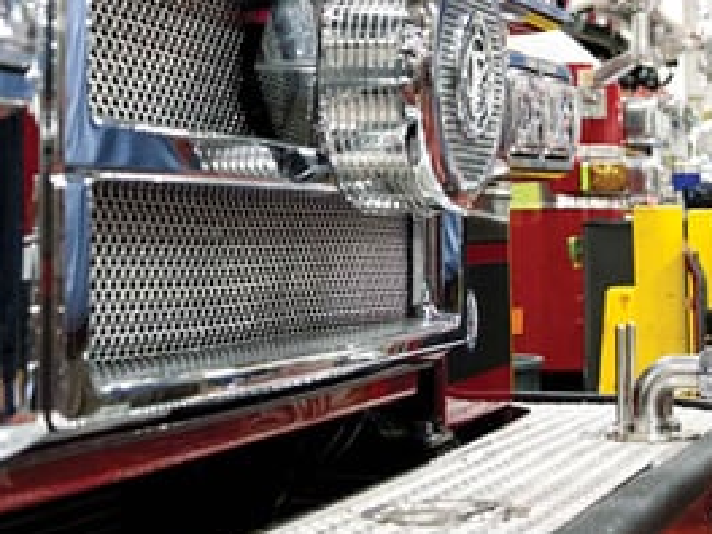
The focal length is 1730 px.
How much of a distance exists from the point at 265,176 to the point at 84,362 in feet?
1.05

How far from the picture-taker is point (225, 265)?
1493 millimetres

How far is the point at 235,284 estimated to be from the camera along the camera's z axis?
1.52 metres

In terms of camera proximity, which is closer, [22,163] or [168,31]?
[22,163]

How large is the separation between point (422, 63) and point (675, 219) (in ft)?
10.2

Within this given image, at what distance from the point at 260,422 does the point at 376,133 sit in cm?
26

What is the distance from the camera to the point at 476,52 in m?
1.55

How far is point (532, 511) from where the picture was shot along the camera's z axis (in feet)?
5.01

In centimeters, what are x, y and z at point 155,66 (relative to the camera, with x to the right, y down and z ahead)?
(-16, -16, 138)

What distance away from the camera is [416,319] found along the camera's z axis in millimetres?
1932

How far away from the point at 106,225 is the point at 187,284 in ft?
0.49

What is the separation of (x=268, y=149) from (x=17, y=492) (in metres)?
0.44

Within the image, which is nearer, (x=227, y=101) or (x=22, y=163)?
(x=22, y=163)

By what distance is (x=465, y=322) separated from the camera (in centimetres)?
206

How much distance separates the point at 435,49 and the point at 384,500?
1.36 feet

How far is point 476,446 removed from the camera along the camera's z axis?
1.93 metres

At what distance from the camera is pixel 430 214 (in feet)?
6.02

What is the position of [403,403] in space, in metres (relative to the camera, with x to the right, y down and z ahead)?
(0.05, 0.15, 1.95)

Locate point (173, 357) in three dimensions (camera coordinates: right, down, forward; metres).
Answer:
(-0.14, 0.07, 1.38)

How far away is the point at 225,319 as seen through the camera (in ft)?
4.89
